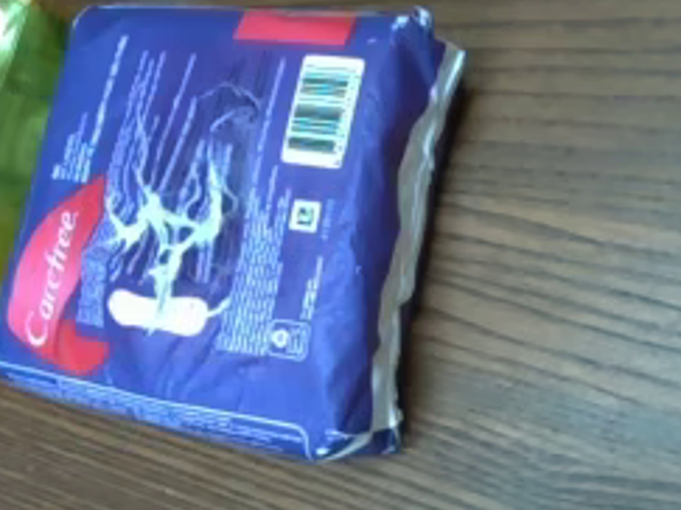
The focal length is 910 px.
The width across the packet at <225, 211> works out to 12 cm.
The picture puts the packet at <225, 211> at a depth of 26 cm.
